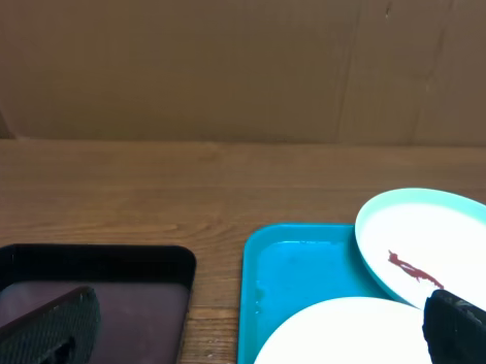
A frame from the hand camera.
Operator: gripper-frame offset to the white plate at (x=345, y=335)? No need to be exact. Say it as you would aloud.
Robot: sixty-seven millimetres to the right, then one hundred fifty-two millimetres down, then one hundred seventeen millimetres forward
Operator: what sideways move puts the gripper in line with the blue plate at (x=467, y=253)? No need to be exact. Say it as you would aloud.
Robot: two hundred nineteen millimetres to the right
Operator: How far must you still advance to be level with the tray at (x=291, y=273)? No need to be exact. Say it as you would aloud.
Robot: one hundred eighty-eight millimetres
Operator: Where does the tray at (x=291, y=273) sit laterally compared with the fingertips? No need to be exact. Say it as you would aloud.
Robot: twenty-nine millimetres to the right
